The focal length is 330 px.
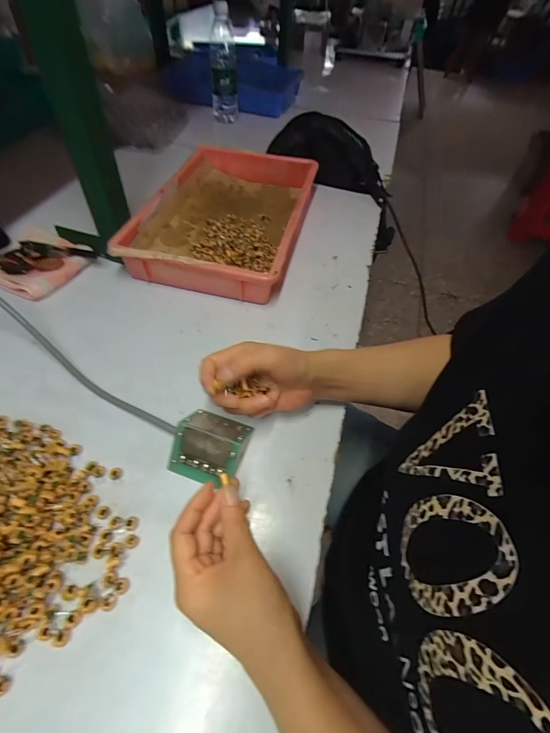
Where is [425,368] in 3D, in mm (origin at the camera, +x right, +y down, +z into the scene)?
(171, 1, 384)

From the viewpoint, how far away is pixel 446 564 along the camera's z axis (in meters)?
0.21

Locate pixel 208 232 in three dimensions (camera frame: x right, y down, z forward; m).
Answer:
(-0.114, -0.231, 0.564)

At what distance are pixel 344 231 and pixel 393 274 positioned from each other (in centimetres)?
117.9

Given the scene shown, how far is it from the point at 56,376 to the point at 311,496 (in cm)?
32.3

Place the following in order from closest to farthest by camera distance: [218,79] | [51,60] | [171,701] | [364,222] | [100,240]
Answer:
[171,701], [51,60], [100,240], [364,222], [218,79]

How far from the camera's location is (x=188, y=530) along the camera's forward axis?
25.7cm

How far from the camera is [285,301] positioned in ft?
1.61

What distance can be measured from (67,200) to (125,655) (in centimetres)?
67.2

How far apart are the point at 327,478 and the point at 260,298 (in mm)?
262

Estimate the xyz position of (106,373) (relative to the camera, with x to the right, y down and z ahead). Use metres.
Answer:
(-0.211, 0.008, 0.414)

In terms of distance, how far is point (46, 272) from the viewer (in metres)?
0.48

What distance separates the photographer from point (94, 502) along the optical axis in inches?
12.58

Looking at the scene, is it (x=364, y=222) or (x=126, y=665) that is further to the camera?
(x=364, y=222)

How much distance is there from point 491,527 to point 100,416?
365mm

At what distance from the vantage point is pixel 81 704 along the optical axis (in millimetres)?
246

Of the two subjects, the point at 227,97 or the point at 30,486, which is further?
the point at 227,97

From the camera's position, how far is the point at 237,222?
1.927 ft

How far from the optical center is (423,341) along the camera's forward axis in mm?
404

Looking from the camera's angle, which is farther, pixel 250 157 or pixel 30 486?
pixel 250 157

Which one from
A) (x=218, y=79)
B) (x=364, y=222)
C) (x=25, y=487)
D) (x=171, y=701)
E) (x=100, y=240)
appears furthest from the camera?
(x=218, y=79)

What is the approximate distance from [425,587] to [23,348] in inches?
18.91

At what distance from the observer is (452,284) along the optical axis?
1686 millimetres
